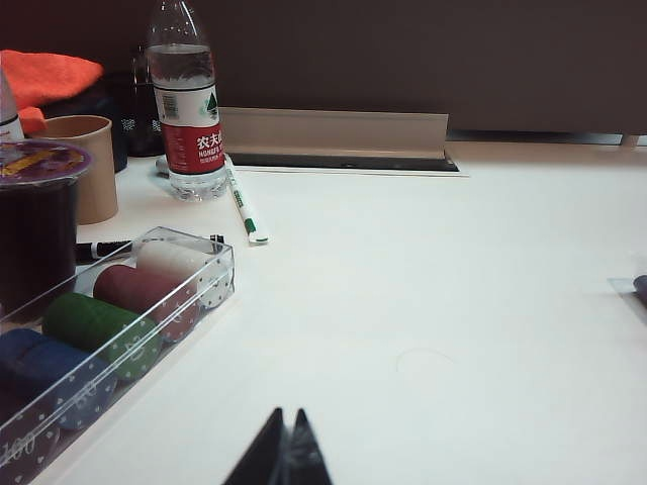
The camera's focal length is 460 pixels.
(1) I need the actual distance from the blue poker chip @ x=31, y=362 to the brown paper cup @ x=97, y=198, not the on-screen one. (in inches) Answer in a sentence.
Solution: It comes to 9.6 inches.
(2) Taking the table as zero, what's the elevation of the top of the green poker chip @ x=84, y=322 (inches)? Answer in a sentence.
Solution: Its top is 1.6 inches up.
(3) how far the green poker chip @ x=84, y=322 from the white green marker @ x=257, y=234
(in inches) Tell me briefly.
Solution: Around 7.7 inches.
